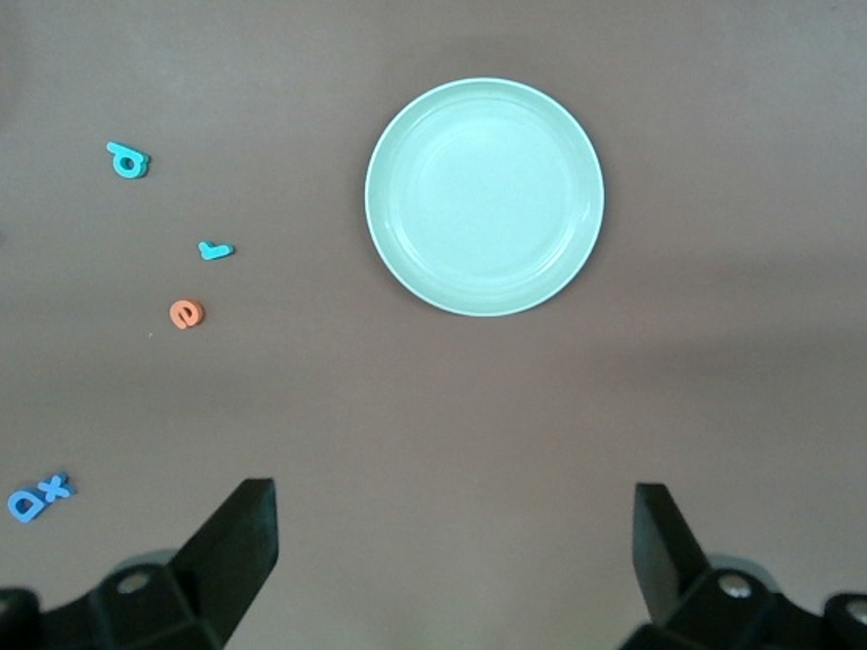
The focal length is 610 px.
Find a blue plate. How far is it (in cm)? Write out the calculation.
Pixel: (485, 194)
Edge pixels: (365, 197), (603, 197)
Size in pixels = 603 - 365 = 238 px
Actual size ≈ 19.9 cm
Distance = focal length * actual size / size in pixels = 610 * 19.9 / 238 = 51.0 cm
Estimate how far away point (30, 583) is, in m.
0.61
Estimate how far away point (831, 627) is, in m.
0.10
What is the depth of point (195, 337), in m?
0.56
